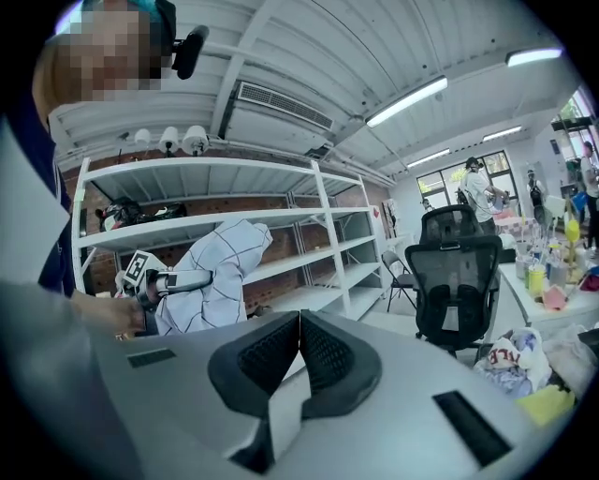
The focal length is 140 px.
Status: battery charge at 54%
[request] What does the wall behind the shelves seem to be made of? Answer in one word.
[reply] Brick.
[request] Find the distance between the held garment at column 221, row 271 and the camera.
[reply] 0.20 m
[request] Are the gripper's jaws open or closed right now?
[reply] The gripper's jaws look closed, with their tips meeting.
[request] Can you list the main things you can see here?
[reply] I can see white shelves, a white cloth with dark lines, a black office chair, a folding chair, a cluttered table, plastic bags, ceiling lights and several people.
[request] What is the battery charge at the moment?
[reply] The battery charge is at 54%.
